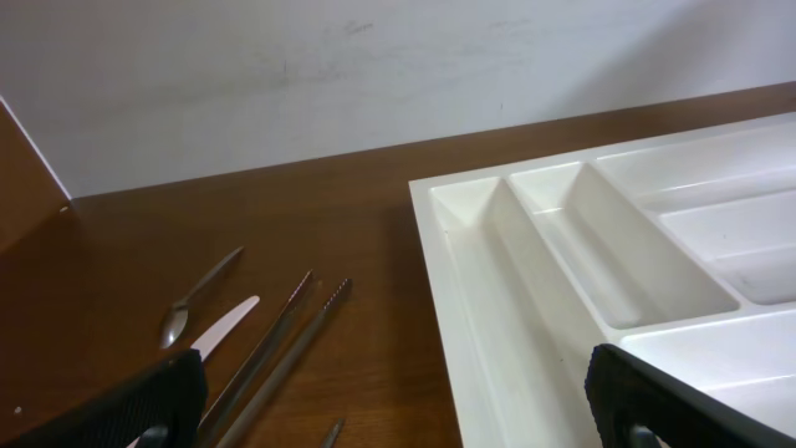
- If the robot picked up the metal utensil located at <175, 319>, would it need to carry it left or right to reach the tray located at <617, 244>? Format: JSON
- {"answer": "right"}
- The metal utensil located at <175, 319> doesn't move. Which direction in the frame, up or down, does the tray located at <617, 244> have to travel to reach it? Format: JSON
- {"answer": "down"}
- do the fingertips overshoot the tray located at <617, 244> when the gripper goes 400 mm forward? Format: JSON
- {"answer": true}
